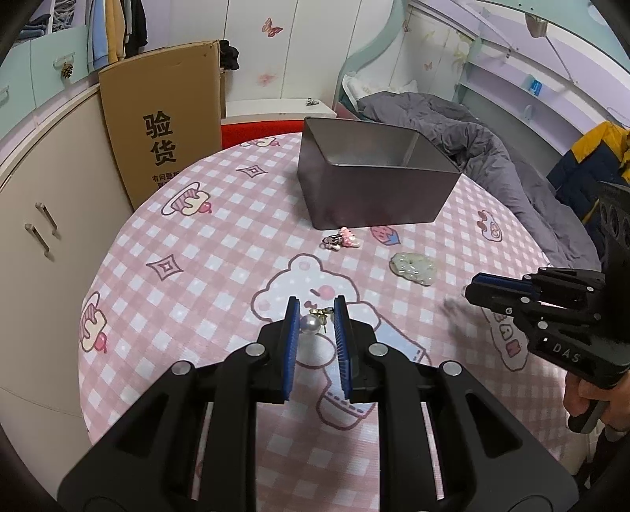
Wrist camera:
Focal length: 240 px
viewer distance to the spot at (499,346): 15.7 centimetres
viewer distance to the spot at (492,339): 16.2 centimetres
viewer distance to the spot at (237,351): 7.6 centimetres
viewer distance to the spot at (297,91): 136.0 centimetres
viewer distance to the spot at (480,143): 86.1 centimetres
viewer distance to the spot at (350,186): 18.3 centimetres
range to the spot at (152,336): 12.8 centimetres
Distance (the spot at (480,143), the spot at (152,336)): 124.9 centimetres
